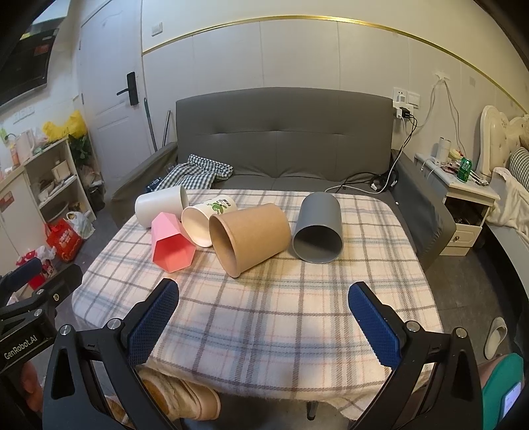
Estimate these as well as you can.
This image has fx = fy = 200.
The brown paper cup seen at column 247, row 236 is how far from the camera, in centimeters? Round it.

About 24cm from the camera.

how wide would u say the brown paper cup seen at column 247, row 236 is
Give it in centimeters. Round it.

Close to 7cm.

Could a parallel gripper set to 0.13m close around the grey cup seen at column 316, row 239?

yes

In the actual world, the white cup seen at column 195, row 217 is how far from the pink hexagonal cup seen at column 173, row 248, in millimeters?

62mm

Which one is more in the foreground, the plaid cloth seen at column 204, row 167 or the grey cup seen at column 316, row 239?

The grey cup is closest.

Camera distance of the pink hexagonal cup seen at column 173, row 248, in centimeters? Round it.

About 30cm.

